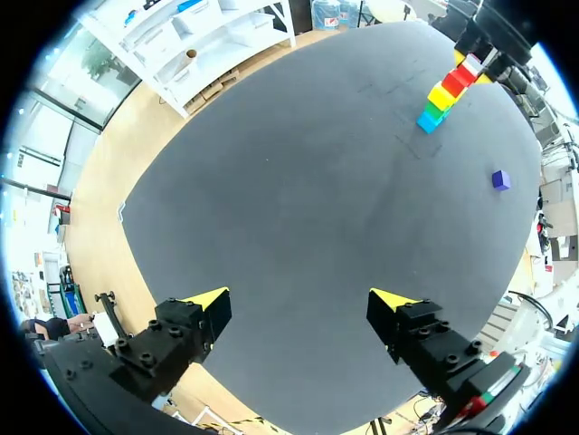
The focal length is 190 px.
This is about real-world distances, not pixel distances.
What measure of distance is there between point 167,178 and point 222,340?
296mm

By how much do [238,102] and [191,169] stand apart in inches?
5.74

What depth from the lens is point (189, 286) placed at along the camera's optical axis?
258mm

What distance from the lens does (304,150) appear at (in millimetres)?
259

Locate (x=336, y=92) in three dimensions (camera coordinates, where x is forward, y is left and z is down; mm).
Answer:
(265, -64, -218)

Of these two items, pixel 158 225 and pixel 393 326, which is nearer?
pixel 393 326

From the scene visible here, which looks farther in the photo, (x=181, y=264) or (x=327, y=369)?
(x=181, y=264)

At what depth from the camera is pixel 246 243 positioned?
254mm

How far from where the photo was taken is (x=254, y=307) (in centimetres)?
24.4

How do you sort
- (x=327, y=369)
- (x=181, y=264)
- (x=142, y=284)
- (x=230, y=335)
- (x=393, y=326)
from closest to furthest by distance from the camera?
(x=393, y=326)
(x=327, y=369)
(x=230, y=335)
(x=181, y=264)
(x=142, y=284)

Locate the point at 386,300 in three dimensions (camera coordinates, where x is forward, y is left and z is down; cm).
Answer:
(8.5, -4.6, 4.1)

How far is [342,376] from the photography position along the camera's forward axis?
0.217m

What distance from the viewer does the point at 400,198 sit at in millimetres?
237

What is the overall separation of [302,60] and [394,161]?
10.78 inches

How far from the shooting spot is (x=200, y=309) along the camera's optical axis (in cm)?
7.3

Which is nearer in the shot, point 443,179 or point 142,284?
point 443,179

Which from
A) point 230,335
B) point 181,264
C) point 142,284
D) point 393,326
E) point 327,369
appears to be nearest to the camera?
point 393,326

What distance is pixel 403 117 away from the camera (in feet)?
0.816

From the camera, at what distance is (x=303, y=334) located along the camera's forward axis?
0.232m

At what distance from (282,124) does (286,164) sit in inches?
2.77

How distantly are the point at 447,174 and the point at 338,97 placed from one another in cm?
21.9

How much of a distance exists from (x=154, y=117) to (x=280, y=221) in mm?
1997

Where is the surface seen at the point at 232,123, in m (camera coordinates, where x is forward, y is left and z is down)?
(0.279, 0.112, -0.166)
